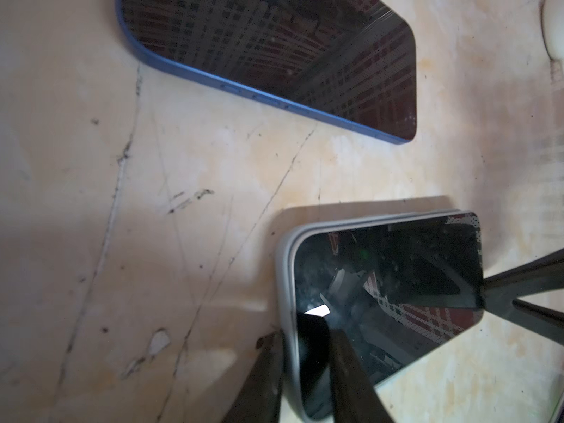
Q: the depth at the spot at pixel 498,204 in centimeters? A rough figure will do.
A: The depth is 20 centimeters.
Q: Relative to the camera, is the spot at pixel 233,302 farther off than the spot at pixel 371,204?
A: nope
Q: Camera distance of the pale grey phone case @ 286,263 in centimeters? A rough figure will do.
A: About 9 centimeters.
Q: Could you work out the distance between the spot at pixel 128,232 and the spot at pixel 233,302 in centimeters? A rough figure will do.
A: 4 centimeters
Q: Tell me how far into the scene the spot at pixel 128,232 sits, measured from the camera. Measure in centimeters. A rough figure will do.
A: It's roughly 8 centimeters from the lens.
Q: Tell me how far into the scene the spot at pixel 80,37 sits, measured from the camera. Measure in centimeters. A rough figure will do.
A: Roughly 8 centimeters.
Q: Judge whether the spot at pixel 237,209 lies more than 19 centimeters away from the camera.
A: nope
